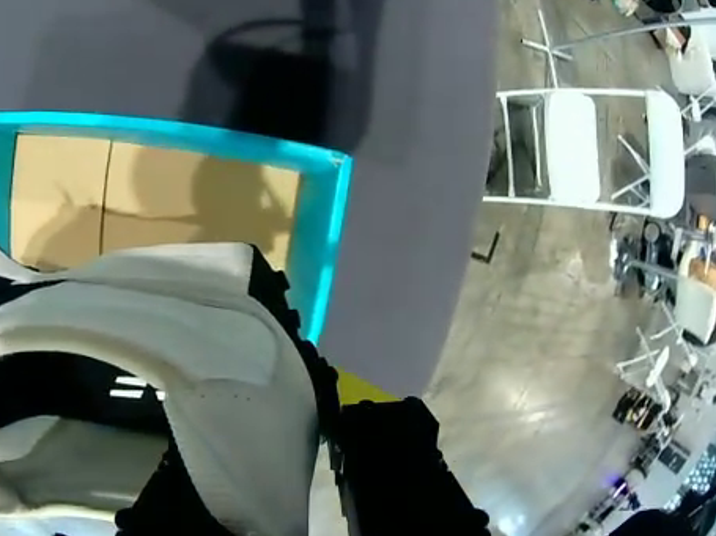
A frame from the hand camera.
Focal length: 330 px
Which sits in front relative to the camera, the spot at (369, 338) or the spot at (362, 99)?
The spot at (362, 99)
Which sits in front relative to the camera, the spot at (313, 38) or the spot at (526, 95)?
The spot at (313, 38)
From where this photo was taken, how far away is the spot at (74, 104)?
~9.0in
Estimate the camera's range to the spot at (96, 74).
~9.0in
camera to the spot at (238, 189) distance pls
~12.4in
